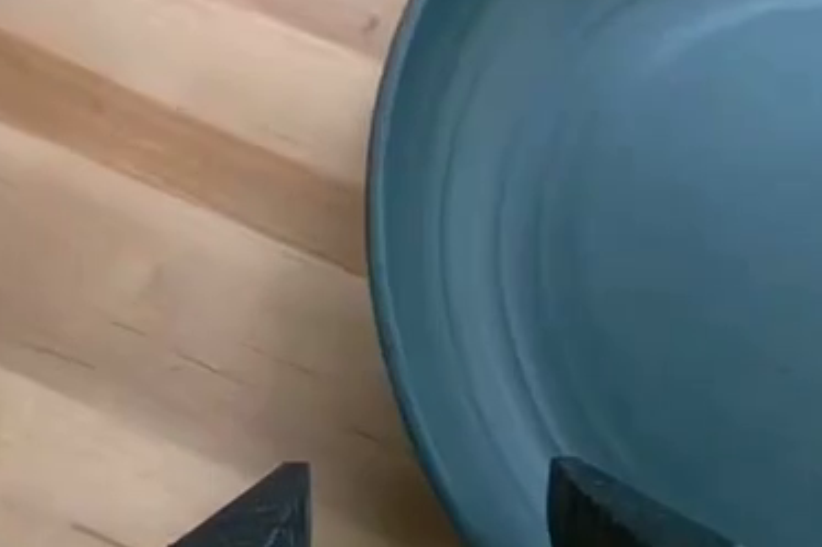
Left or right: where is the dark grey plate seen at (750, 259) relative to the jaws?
Right, judging by the image.
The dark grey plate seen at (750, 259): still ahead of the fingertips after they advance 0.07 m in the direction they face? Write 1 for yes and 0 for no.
0
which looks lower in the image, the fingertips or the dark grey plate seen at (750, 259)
The fingertips are lower in the image.
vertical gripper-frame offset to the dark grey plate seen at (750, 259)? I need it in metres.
0.027 m up in the wrist view.
